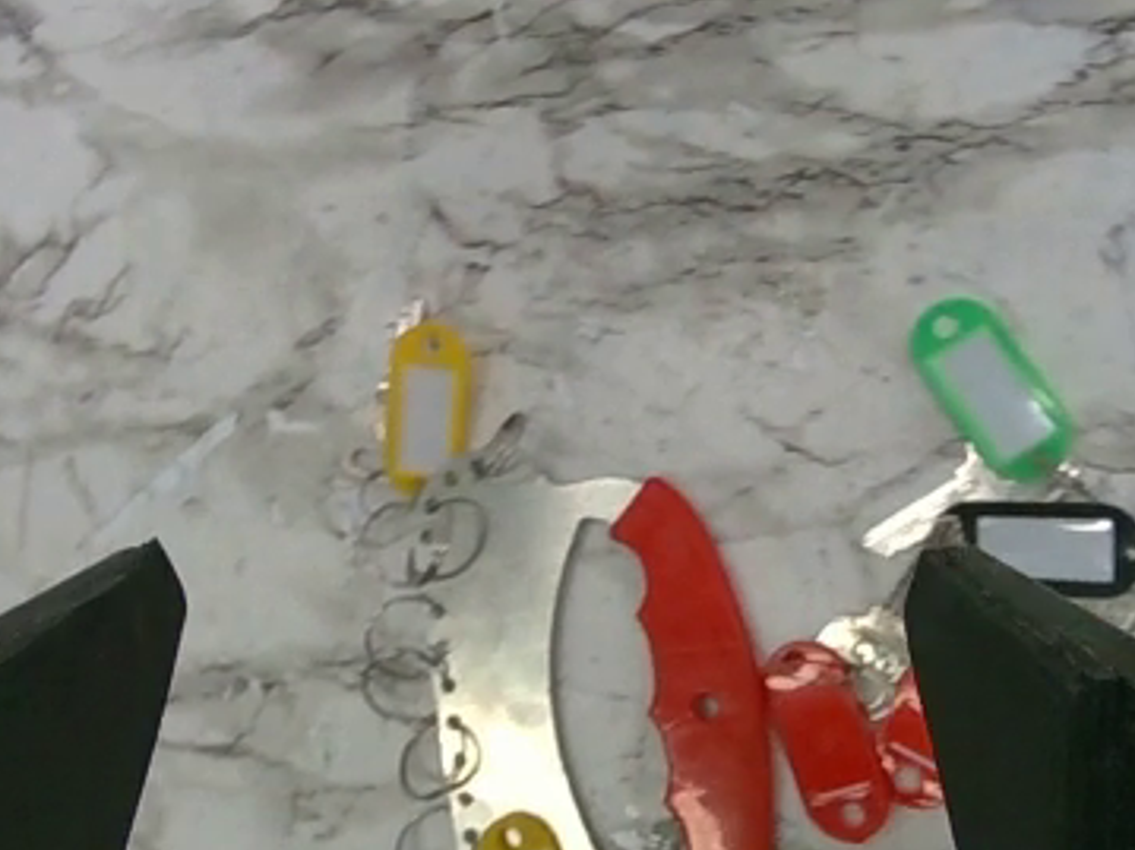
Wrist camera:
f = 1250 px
1. Between the claim that the green tag located at 994,396 is further left than the red grip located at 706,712 and the claim that the red grip is further left than the green tag located at 994,396, which is mistaken, the first claim or the second claim?
the first claim
2. Which way, right or left, should the view swing so the shot moves off the red grip and onto the green tag located at 994,396?
right
3. If the picture were mirrored top-to-bottom, would the green tag located at 994,396 then sit nearer the top edge than the red grip?
no
4. If y coordinates were measured upward from the bottom edge of the photo, which of the green tag located at 994,396 or the red grip would have the smaller y?
the red grip
